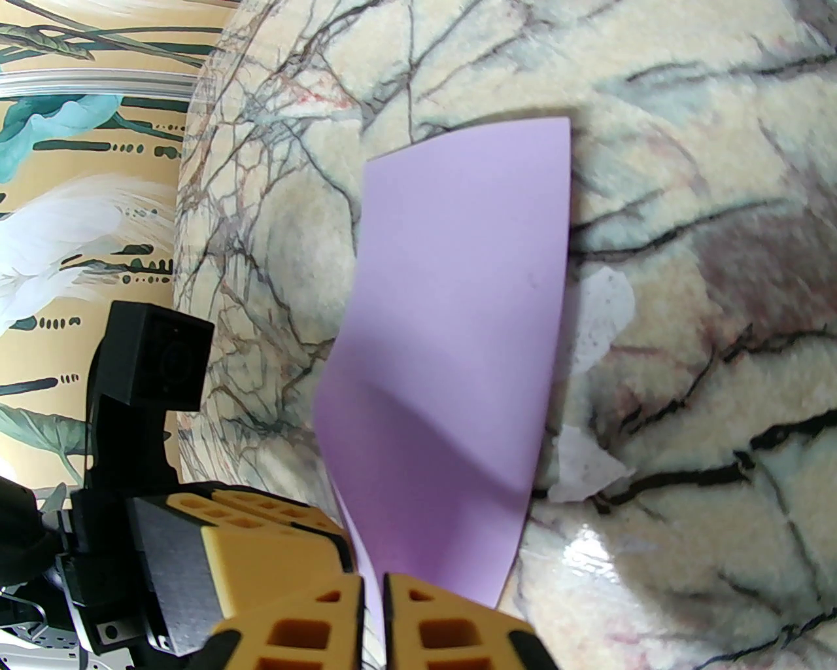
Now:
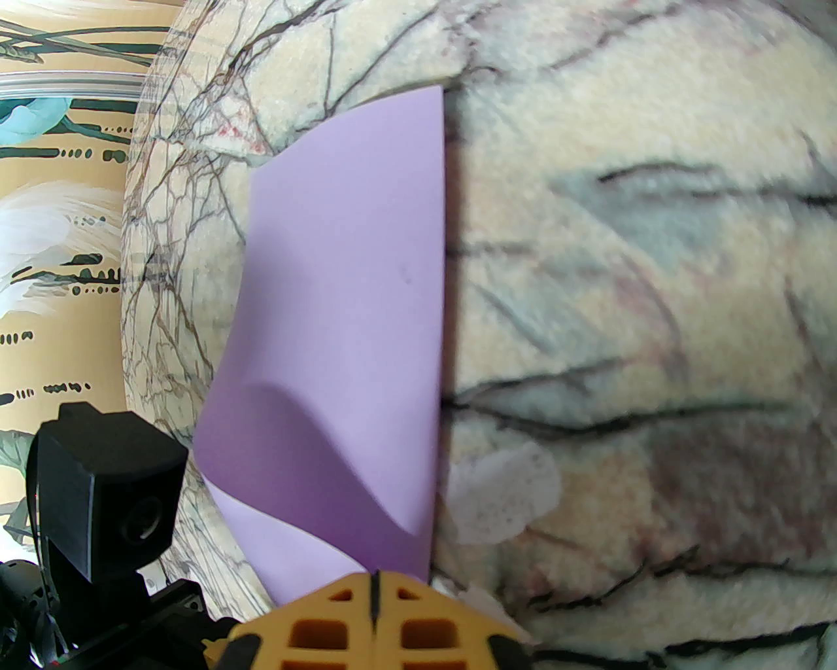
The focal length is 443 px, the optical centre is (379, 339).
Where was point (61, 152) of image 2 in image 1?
[113, 146]
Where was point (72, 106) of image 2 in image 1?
[123, 103]
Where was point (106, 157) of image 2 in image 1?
[157, 153]
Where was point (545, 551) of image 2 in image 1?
[629, 365]
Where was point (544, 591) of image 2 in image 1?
[633, 408]
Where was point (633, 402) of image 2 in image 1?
[676, 217]
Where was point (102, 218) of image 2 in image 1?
[153, 211]
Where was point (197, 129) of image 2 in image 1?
[270, 105]
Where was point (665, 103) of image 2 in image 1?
[662, 30]
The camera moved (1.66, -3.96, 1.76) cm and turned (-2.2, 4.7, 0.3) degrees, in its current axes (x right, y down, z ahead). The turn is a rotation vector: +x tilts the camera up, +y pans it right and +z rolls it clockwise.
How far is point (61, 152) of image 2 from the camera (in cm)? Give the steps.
Match in image 1: (113, 146)
Lens distortion: too large to triangulate
Depth ≈ 48.2 cm
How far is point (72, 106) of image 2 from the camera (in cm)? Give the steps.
Match in image 1: (123, 103)
Lens distortion: too large to triangulate
Depth ≈ 47.4 cm
